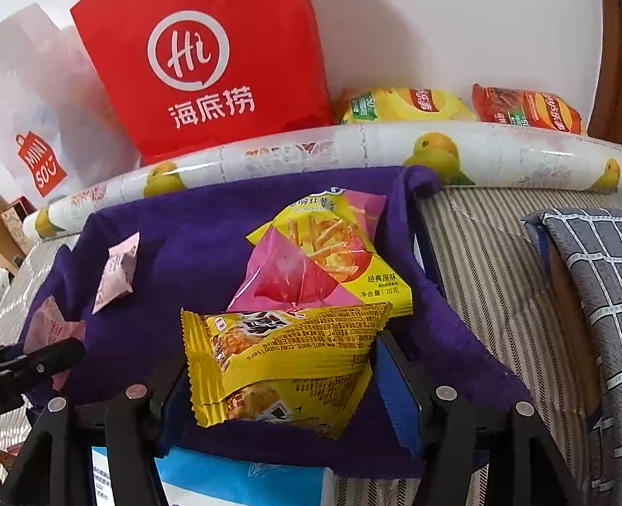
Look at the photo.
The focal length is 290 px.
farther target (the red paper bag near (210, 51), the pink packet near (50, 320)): red paper bag
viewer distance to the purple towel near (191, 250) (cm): 24.1
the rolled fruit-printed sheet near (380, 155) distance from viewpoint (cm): 22.1
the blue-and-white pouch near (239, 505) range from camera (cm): 7.1
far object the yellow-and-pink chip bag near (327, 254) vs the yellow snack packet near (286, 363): yellow-and-pink chip bag
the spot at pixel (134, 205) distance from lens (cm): 25.9
